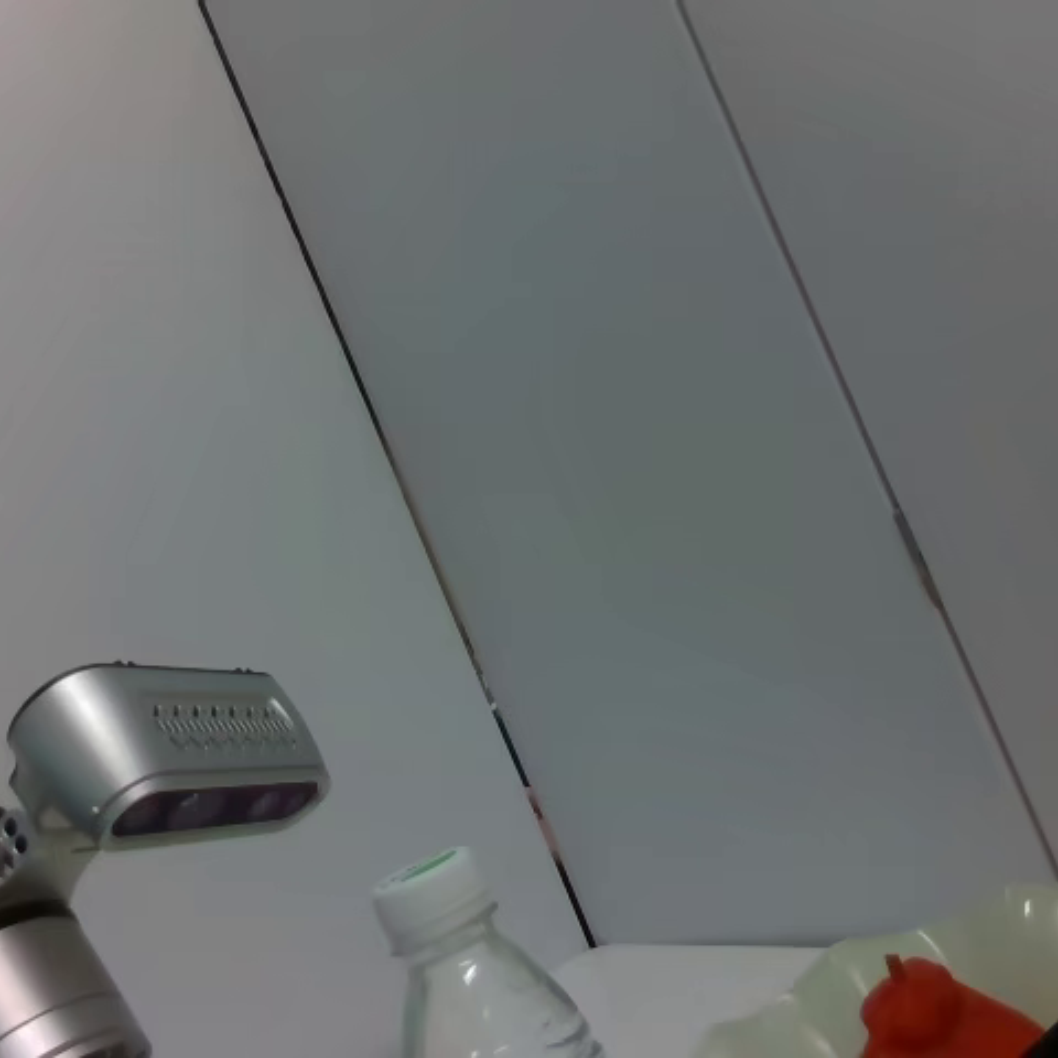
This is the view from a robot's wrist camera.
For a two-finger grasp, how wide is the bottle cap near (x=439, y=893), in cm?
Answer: 2.2 centimeters.
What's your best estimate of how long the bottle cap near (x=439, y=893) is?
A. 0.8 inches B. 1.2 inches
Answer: B. 1.2 inches
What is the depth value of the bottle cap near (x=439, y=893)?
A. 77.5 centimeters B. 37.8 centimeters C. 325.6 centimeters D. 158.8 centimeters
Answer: B. 37.8 centimeters
